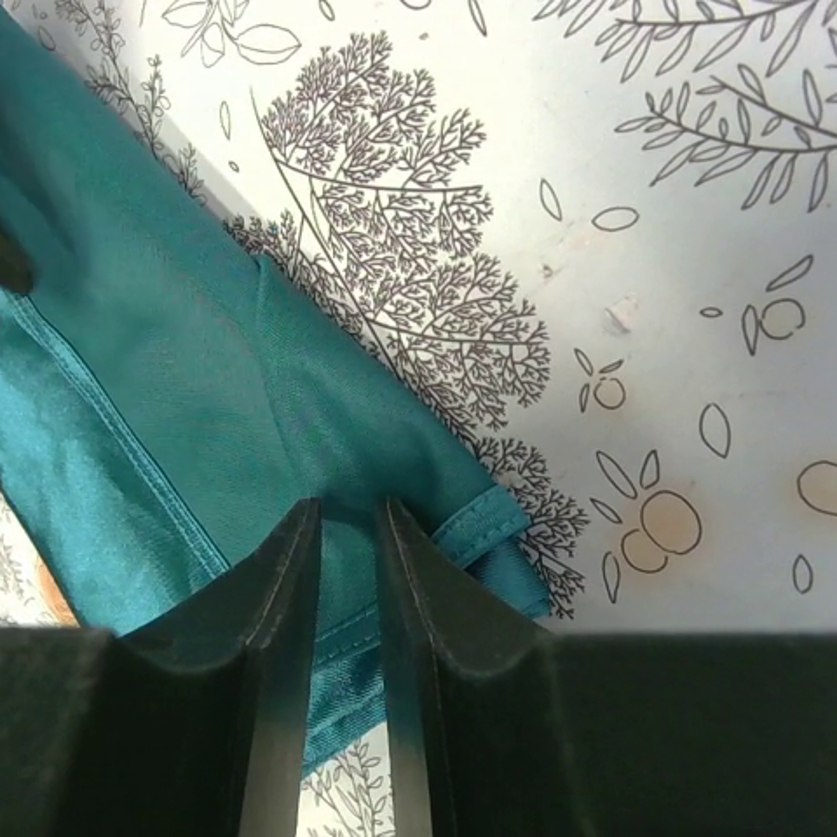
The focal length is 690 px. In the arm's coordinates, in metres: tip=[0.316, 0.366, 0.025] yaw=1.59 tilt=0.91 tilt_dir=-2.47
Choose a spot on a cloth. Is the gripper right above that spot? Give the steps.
Cloth: pixel (154, 401)
Where the gripper would land: (351, 512)
Error right in the picture ≈ -0.075 m
Error up in the picture ≈ 0.016 m
Picture right, in the arm's axes = (cos(yaw), sin(yaw)) = (cos(1.59), sin(1.59)) = (-0.019, 1.000)
Picture up, in the arm's axes = (-sin(yaw), cos(yaw)) = (-1.000, -0.019)
Move = error right · picture right + error up · picture up = -0.075 · (-0.019, 1.000) + 0.016 · (-1.000, -0.019) = (-0.015, -0.075) m
Goal = tip + move = (0.316, 0.366) + (-0.015, -0.075) = (0.301, 0.291) m
Length of the move = √((-0.015)² + (-0.075)²) = 0.076 m
Lined up (within 0.02 m)? 0.076 ≥ 0.02, so no
